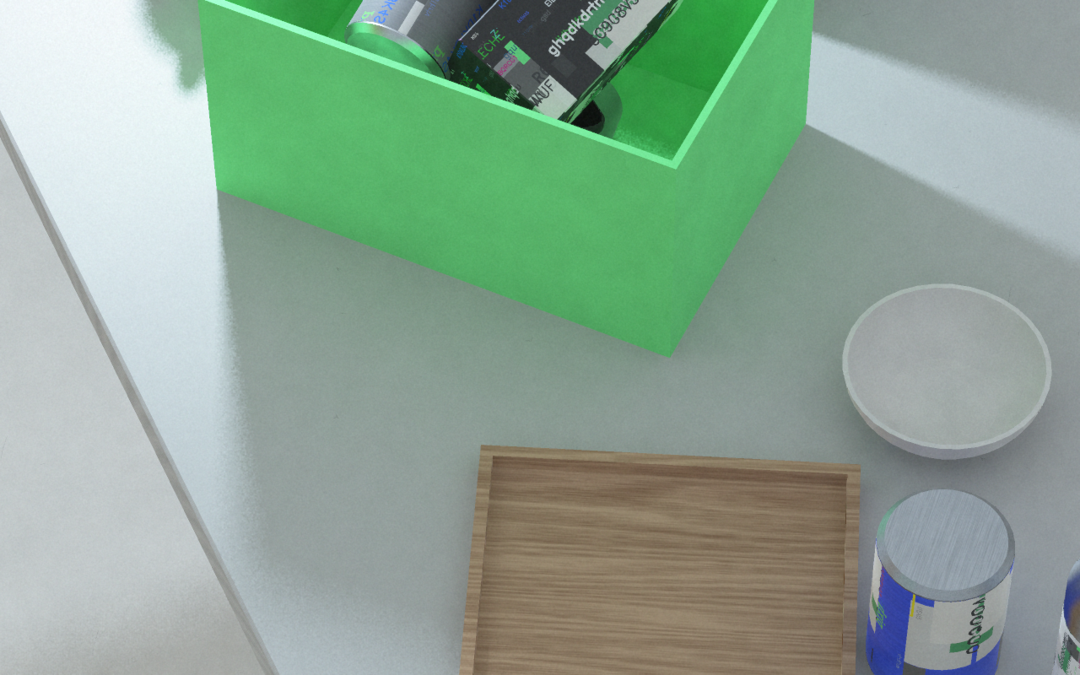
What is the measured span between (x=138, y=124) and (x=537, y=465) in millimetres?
359

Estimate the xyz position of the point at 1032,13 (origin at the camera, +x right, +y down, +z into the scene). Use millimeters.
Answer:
(307, -201, 2630)

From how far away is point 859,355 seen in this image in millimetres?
2434

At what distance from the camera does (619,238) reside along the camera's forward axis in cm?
240.0

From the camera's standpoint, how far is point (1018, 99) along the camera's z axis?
258.6 centimetres

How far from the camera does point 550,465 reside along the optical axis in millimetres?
2407

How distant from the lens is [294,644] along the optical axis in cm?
234.1

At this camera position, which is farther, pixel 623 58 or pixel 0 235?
pixel 0 235

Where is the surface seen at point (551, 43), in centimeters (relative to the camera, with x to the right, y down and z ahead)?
(0.6, -16.6, 238.1)

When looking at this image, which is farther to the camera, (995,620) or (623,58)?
(623,58)

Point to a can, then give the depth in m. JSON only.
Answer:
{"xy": [939, 585], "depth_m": 2.230}

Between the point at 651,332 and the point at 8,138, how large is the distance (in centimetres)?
42.5

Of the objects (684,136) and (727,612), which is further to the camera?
(684,136)

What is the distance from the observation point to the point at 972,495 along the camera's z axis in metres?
2.266

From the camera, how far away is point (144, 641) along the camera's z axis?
10.848 ft

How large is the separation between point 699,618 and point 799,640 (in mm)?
57

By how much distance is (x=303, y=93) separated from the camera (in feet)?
7.981

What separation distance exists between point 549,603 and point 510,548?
4.4 cm
